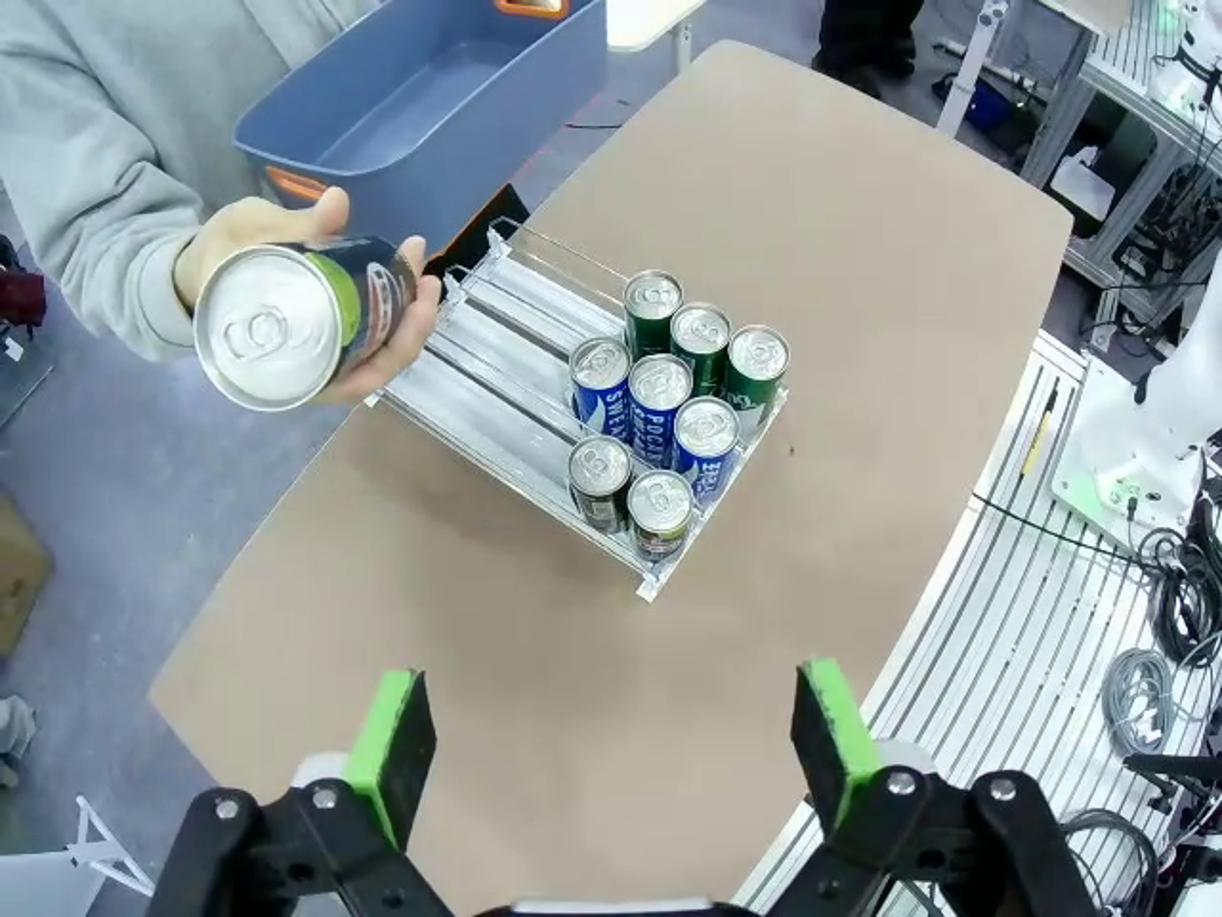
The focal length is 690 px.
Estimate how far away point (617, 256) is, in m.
0.764
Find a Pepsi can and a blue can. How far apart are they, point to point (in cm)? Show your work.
Pepsi can: pixel (707, 425), depth ≈ 53.2 cm
Blue can: pixel (600, 363), depth ≈ 55.8 cm
Difference across the image ≈ 9.8 cm
Depth difference = 55.8 − 53.2 = 2.6 cm
Distance = √(difference across the image² + depth difference²) = √(9.8² + 2.6²) = 10.1 cm
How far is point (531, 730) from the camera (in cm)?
58.8
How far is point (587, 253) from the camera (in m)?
0.769
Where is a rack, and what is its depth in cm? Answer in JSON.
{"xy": [485, 386], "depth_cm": 70.8}
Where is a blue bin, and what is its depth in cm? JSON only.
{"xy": [417, 113], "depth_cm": 55.9}
